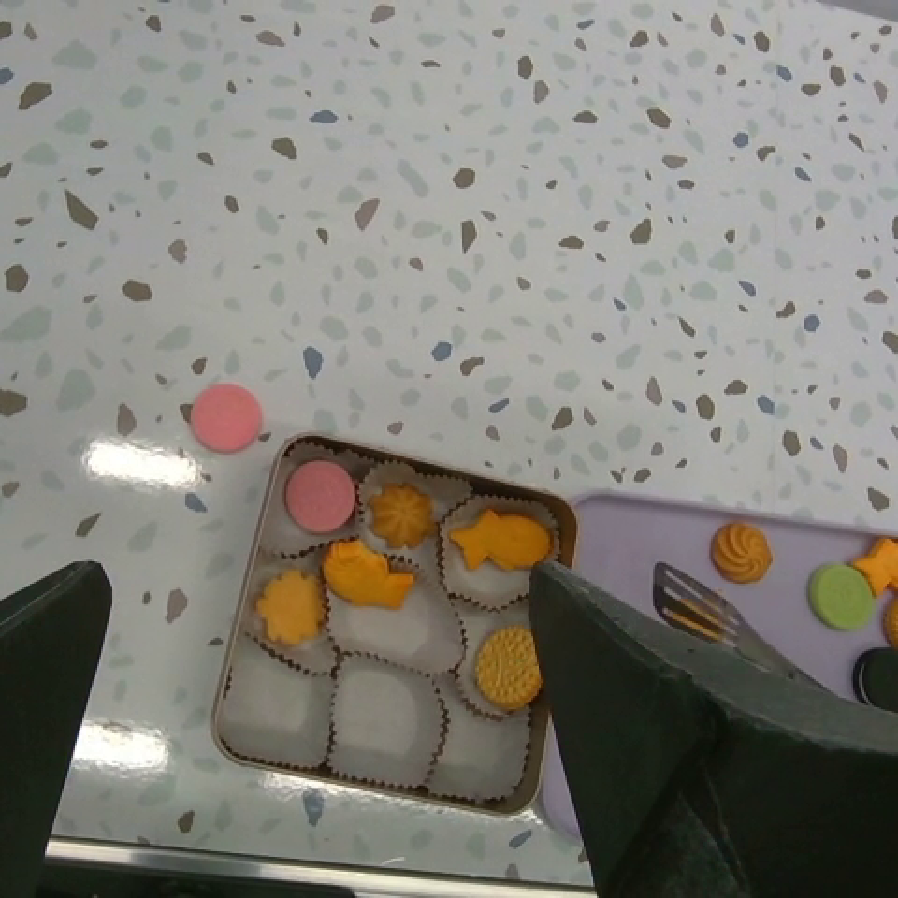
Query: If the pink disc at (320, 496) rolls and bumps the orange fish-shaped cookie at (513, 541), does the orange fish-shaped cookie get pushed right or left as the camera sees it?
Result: right
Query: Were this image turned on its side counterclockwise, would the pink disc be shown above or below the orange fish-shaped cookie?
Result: below
